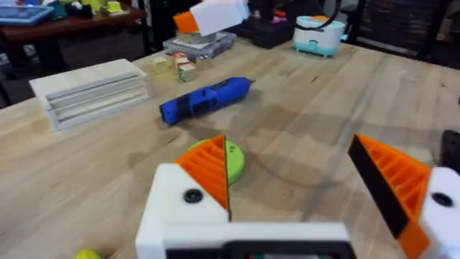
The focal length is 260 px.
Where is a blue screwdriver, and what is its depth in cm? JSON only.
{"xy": [205, 99], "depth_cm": 49.7}
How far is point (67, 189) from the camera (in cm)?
35.5
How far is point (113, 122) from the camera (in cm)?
48.0
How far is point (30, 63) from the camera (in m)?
2.449
